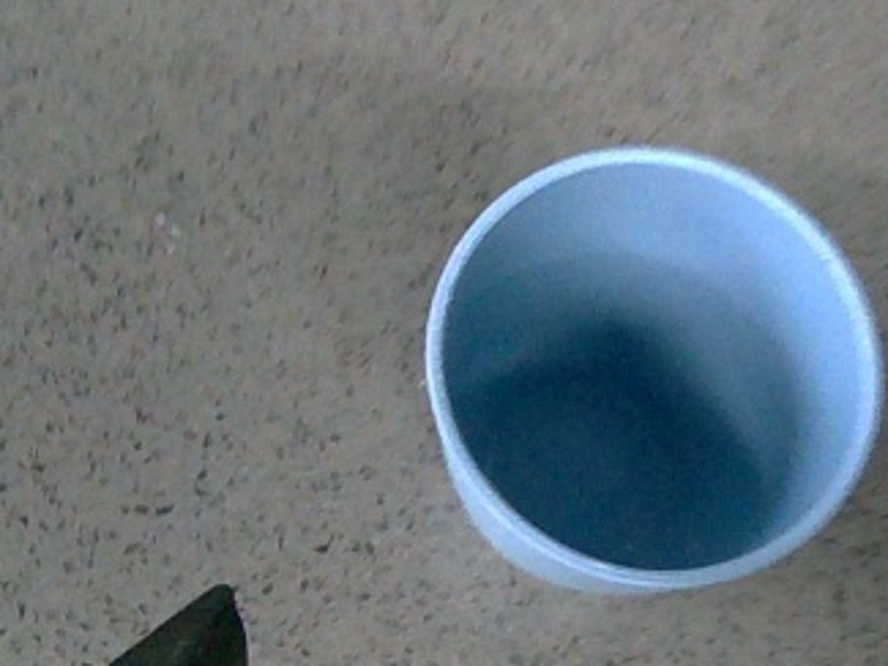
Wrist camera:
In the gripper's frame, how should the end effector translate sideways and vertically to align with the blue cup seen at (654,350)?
0.007 metres to the right, 0.050 metres down
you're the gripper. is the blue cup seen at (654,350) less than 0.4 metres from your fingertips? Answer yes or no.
Yes
